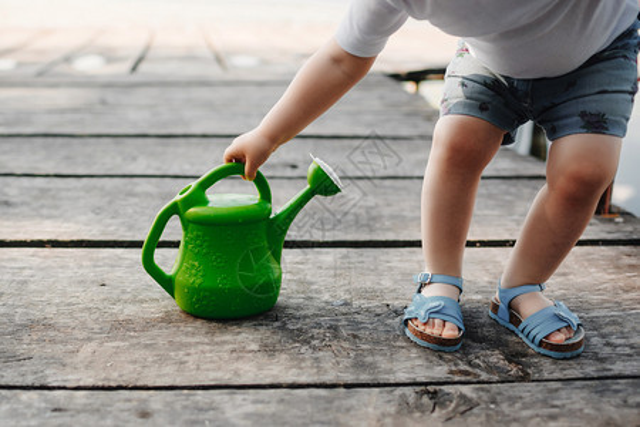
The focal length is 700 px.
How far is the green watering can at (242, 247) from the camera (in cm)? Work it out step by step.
Opposite edges: (143, 269), (340, 183)
Physical span ≈ 31.6 cm
Span in the image = √((340 − 143)² + (269 − 183)²) = 215 px
Distance from the camera = focal length × physical span / span in the image = 700 × 31.6 / 215 = 102.9 cm
